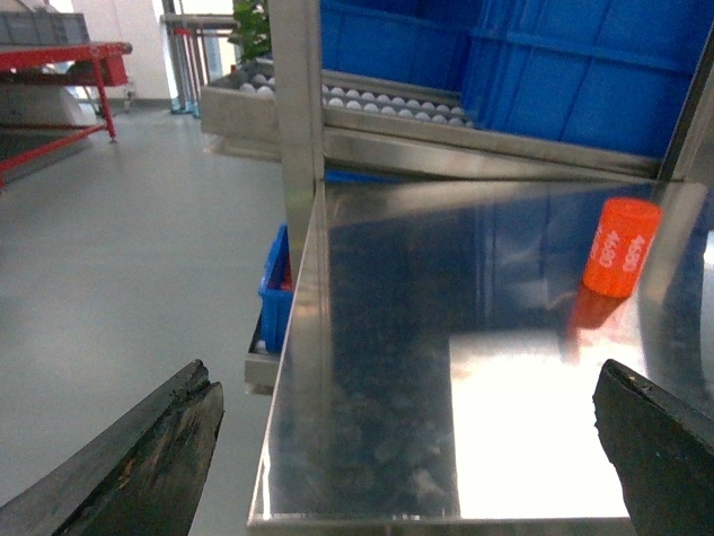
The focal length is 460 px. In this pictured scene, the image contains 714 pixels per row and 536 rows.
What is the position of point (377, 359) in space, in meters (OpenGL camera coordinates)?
(0.016, -0.071, -0.350)

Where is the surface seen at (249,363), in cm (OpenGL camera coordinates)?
(-22.5, -20.1, -95.0)

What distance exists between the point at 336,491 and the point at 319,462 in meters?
0.022

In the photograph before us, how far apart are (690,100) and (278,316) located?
0.823m

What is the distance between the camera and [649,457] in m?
0.080

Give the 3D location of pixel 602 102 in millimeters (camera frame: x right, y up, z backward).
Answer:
(417, 283, -760)

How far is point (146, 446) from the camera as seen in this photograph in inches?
2.85

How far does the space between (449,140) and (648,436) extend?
720mm

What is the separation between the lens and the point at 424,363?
0.346m

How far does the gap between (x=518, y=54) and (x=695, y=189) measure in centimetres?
35.6

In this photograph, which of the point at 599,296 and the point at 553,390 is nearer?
the point at 553,390

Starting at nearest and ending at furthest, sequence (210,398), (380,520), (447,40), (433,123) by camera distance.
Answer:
(210,398) < (380,520) < (433,123) < (447,40)

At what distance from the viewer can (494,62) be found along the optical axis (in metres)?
0.784

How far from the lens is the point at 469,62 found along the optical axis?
0.978m

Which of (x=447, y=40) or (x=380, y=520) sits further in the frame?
(x=447, y=40)

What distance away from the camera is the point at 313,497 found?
0.818 ft

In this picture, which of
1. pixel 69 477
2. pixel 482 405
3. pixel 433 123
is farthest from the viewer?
pixel 433 123

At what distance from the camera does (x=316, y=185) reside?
71.1cm

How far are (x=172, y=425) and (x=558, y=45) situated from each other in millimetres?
817

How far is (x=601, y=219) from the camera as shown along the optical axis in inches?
16.31

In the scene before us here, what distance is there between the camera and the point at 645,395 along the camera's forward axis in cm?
8.2

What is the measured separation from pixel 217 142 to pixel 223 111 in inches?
2.97

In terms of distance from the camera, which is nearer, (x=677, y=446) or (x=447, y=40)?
(x=677, y=446)
